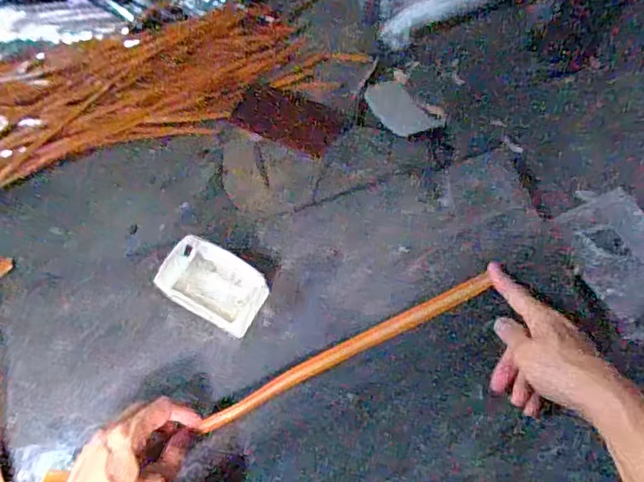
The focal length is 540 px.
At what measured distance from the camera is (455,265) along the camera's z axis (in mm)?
562

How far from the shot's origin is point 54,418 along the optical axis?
0.550m

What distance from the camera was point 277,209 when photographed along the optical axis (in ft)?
2.071

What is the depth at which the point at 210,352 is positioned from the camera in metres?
0.561

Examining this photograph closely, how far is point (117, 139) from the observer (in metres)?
0.701

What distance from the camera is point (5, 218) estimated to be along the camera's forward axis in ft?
2.216

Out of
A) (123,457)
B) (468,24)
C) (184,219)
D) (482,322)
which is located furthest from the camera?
(468,24)

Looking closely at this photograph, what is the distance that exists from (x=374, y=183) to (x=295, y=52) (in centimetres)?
25.3

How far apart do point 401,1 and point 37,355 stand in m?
0.631

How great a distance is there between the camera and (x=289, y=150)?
0.696m

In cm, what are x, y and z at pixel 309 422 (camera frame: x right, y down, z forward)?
(-1.2, 17.8, 53.2)

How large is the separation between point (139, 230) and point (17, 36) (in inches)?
15.33

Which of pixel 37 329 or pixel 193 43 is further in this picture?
pixel 193 43

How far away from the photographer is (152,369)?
0.562 m

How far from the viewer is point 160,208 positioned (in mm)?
646

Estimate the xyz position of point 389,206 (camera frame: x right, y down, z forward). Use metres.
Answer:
(0.078, -0.040, 0.620)

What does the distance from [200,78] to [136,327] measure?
356 mm

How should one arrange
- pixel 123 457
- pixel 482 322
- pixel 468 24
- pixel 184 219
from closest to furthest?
pixel 123 457 → pixel 482 322 → pixel 184 219 → pixel 468 24

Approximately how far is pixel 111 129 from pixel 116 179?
0.081 m

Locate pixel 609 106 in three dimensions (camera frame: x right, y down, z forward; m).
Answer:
(0.354, -0.166, 0.666)

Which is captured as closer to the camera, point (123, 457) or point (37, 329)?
point (123, 457)

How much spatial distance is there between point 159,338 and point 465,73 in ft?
1.650

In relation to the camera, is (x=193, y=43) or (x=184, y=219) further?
(x=193, y=43)
